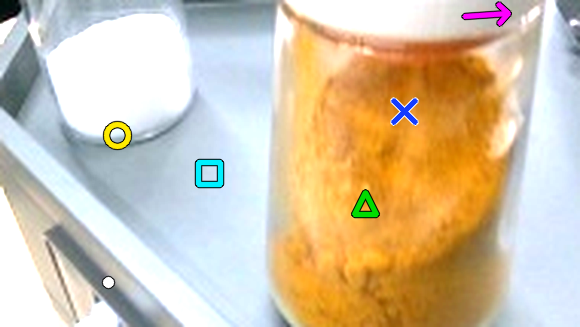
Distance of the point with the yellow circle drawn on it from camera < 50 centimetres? Yes.
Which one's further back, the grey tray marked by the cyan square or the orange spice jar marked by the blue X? The grey tray.
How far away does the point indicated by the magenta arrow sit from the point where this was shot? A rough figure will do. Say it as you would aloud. Twelve centimetres.
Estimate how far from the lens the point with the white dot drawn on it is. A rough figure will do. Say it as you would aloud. Twenty-one centimetres.
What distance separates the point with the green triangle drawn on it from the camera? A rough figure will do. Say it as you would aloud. Fifteen centimetres.
